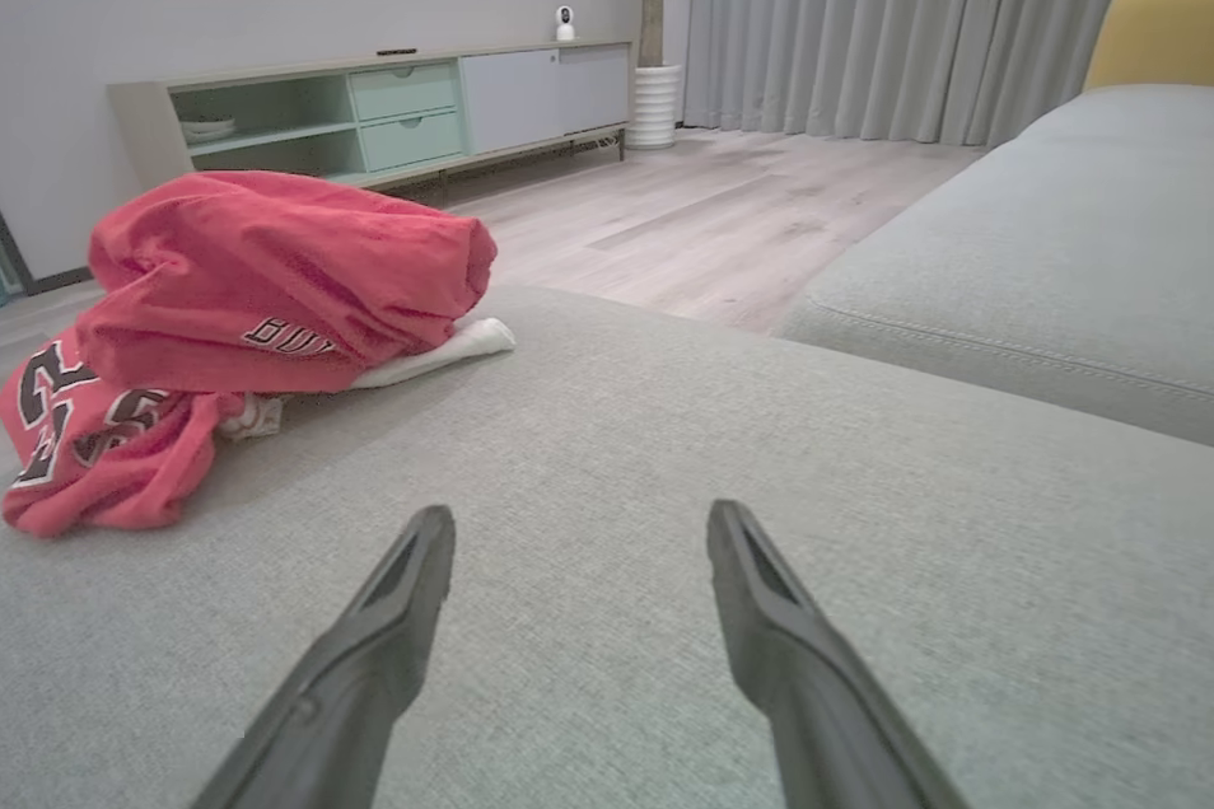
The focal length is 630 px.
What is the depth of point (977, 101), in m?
2.877
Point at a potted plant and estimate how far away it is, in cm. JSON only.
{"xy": [652, 134], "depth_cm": 319.4}
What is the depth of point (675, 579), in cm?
21.2
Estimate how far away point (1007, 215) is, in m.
0.612
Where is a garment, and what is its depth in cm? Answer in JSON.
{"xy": [284, 277], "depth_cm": 28.3}
